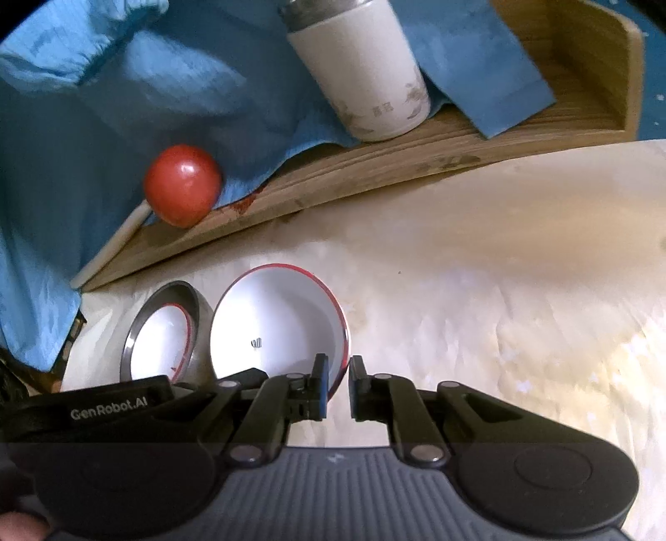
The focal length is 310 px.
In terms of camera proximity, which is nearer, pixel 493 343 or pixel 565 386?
pixel 565 386

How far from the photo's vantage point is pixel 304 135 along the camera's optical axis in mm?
203

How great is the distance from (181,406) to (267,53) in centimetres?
23.5

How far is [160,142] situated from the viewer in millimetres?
226

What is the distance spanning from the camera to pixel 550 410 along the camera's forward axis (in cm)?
12.6

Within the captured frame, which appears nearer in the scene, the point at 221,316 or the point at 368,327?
the point at 221,316

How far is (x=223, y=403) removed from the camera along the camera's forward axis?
0.077m

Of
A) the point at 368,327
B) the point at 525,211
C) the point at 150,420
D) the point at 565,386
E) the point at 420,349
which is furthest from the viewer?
the point at 368,327

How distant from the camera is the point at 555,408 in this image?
12.5 cm

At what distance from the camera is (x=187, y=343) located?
0.215m

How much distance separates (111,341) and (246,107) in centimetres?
38.4

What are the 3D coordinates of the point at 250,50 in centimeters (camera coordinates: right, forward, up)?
(-6.5, 17.5, 18.0)

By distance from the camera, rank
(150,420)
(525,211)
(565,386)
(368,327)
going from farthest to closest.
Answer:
(368,327)
(525,211)
(565,386)
(150,420)

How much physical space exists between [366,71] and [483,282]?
147 mm

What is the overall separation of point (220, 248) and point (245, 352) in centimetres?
16.7

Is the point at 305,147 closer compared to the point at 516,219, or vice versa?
the point at 516,219

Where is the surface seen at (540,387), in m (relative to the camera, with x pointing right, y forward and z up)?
(0.110, 0.135, -0.053)

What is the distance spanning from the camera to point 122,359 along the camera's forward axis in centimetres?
24.3

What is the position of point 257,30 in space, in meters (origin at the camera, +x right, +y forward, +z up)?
(-0.059, 0.161, 0.190)

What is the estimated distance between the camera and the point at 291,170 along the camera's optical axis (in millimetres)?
216

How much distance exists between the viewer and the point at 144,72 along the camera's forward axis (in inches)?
5.96

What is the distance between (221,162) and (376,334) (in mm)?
197

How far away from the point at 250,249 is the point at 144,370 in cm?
15.7
